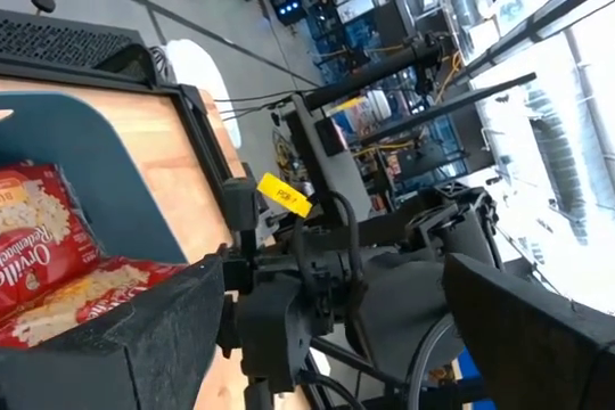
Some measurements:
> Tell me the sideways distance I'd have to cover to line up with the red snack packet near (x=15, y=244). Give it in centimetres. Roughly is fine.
24 centimetres to the left
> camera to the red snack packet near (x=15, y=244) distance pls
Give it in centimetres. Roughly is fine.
29 centimetres
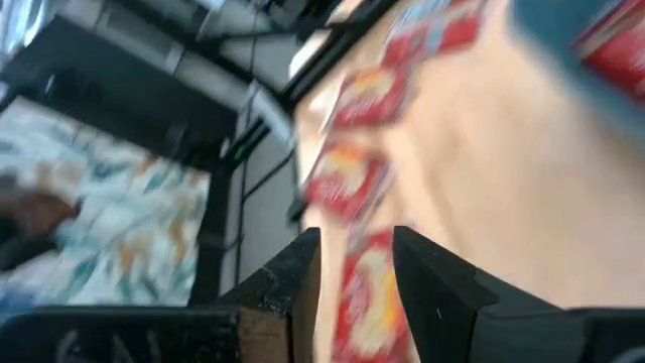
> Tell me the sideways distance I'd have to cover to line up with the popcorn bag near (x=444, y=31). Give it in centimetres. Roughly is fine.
15 centimetres to the right
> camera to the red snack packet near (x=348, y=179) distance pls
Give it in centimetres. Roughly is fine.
48 centimetres
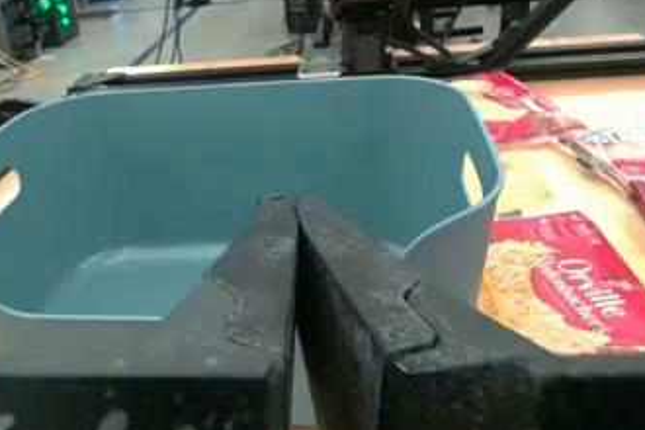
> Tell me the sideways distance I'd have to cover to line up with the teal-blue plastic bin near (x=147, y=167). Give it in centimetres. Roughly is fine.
7 centimetres to the left
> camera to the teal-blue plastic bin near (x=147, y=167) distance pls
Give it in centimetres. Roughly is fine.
45 centimetres
